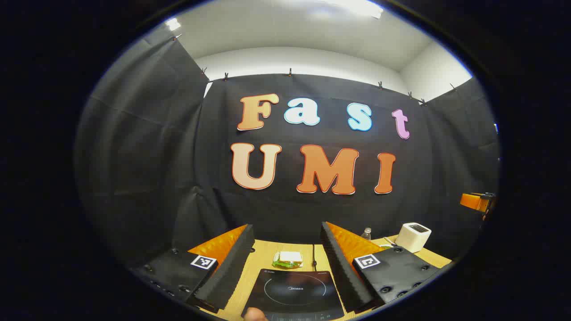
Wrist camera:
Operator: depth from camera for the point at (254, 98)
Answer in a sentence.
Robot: The z-distance from the camera to the point at (254, 98) is 30.8 inches.
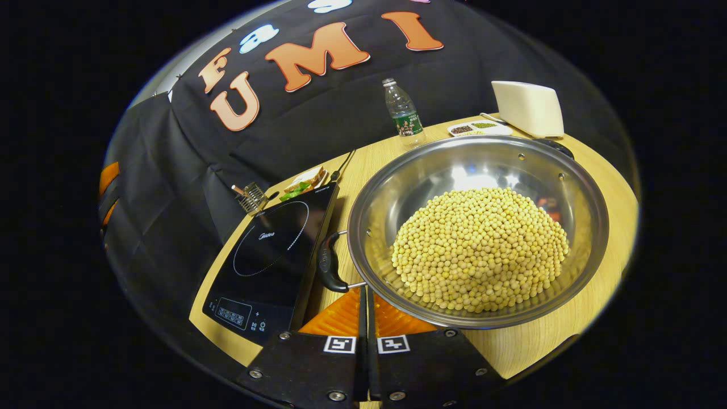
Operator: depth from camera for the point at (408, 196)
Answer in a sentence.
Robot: The z-distance from the camera to the point at (408, 196) is 9.3 inches.
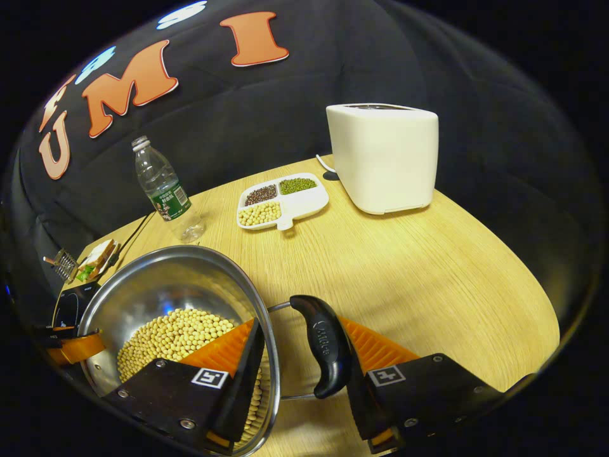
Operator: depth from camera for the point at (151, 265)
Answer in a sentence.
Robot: The z-distance from the camera to the point at (151, 265) is 6.8 inches.
